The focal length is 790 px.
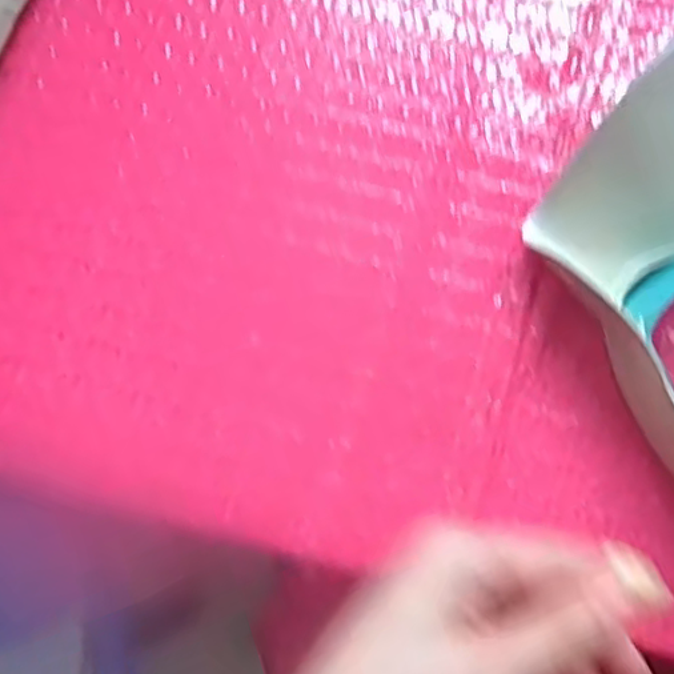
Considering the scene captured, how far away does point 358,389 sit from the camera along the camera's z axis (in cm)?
35.1

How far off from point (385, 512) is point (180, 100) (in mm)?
217

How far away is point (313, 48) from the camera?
0.391 metres

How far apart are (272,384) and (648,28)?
245mm

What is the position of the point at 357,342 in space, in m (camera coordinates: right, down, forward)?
(0.012, 0.003, 0.355)

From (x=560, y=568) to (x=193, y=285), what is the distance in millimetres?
218

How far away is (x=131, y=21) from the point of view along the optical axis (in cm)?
40.8

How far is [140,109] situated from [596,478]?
10.75 inches

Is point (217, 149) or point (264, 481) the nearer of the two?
point (264, 481)

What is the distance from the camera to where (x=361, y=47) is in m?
0.387

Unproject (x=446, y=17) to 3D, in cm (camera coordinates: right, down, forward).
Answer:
(5.5, -15.5, 38.1)

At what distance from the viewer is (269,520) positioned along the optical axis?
348 millimetres

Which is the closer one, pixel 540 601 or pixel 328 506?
pixel 540 601

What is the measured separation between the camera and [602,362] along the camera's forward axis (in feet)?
1.087

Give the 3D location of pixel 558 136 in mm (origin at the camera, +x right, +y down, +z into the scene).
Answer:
(105, -94, 357)

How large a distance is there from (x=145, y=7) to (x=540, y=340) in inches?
9.98

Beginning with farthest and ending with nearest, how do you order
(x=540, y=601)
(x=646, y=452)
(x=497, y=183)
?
(x=497, y=183) > (x=646, y=452) > (x=540, y=601)

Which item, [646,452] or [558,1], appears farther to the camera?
[558,1]

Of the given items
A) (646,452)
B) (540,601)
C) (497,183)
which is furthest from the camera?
(497,183)

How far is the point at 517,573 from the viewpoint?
0.229 m

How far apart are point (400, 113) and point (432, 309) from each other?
3.84 inches

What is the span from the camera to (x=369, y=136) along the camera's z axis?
37.6 cm

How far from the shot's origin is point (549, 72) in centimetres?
36.6
